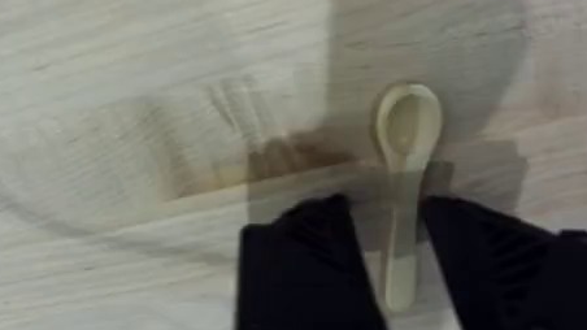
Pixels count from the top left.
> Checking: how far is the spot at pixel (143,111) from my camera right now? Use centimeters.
I'd say 18.5 cm.
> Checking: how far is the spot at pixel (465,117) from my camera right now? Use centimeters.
I'd say 19.4 cm.
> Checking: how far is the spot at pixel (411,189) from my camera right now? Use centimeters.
I'd say 20.4 cm.
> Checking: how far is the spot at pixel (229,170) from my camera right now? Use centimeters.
I'd say 19.8 cm.
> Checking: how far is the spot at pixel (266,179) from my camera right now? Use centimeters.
I'd say 20.1 cm.
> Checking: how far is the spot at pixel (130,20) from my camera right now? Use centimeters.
I'd say 17.1 cm.
